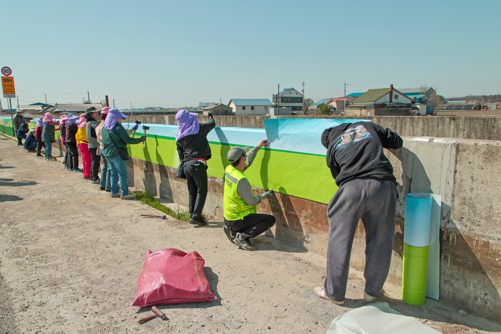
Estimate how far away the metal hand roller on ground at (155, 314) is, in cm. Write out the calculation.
Endpoints: (137, 321), (165, 317)
True size ≈ 23.5 cm
Apparent size = √((165 - 137)² + (321 - 317)²) = 28 px
Focal length ≈ 320 px
Depth = focal length · true size / apparent size = 320 · 23.5 / 28 = 268.6 cm
